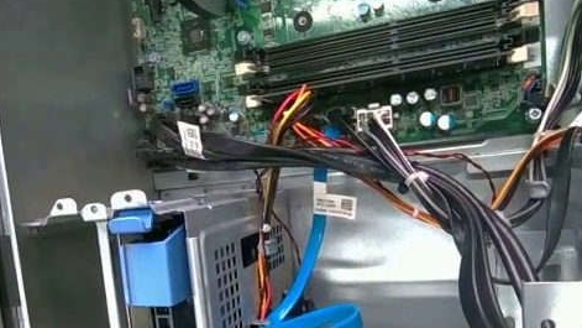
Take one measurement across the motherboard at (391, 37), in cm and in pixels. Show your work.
Physical span: about 24.3 cm
Edge pixels: (134, 37), (540, 37)
Span in the image = 540 - 134 = 406 px
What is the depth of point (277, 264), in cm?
28.5
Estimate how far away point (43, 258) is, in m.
0.24
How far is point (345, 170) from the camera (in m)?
0.24
